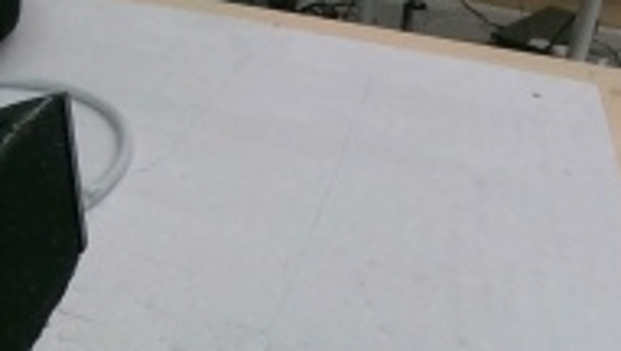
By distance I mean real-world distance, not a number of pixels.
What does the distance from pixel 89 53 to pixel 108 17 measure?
0.191ft

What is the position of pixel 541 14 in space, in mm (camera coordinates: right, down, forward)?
(760, -532, 2297)

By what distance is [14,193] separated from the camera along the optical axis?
0.254 feet

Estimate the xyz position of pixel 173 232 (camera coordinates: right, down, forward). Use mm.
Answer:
(-50, 20, 263)

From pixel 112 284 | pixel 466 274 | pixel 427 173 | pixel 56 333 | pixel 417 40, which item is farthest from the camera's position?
pixel 417 40

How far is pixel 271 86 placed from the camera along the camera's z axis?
14.65 inches

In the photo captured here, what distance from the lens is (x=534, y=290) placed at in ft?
0.829

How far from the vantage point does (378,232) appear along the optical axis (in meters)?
0.273

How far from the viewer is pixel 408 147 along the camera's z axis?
32.9 cm

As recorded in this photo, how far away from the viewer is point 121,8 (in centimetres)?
45.3

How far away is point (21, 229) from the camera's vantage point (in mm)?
79

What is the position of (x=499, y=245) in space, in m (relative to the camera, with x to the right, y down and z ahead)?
(0.071, 0.026, 0.274)

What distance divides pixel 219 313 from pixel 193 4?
303 millimetres

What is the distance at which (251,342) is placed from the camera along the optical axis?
0.221m

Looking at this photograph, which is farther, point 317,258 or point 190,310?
point 317,258

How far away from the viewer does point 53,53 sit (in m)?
0.384

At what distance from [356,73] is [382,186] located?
11.3cm

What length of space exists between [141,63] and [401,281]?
0.206 meters

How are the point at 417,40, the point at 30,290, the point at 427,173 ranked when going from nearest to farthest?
the point at 30,290 < the point at 427,173 < the point at 417,40

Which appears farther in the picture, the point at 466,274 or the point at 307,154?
the point at 307,154

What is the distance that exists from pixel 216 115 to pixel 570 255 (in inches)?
6.65

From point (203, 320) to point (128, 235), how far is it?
0.052m
